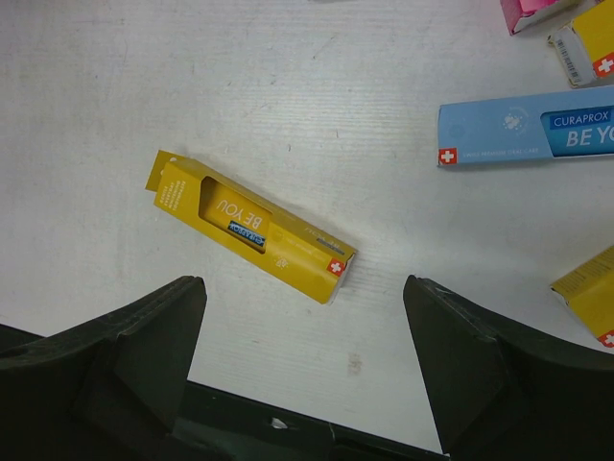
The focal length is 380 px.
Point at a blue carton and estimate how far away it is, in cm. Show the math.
Location: (568, 124)
Opposite edges: (524, 97), (528, 159)
Size in the image = sqrt((528 - 524)**2 + (159 - 97)**2) = 62 px
Physical size ~ 3.5 cm
Depth = focal length * physical size / size in the image = 380 * 3.5 / 62 = 21.5 cm
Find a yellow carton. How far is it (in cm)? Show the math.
Location: (254, 228)
Opposite edges: (231, 250), (261, 197)
Size in the image = sqrt((261 - 231)**2 + (250 - 197)**2) = 61 px
Physical size ~ 4.7 cm
Depth = focal length * physical size / size in the image = 380 * 4.7 / 61 = 29.3 cm
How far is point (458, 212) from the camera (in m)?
0.264
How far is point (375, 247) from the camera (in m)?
0.285
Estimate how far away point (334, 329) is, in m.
0.306
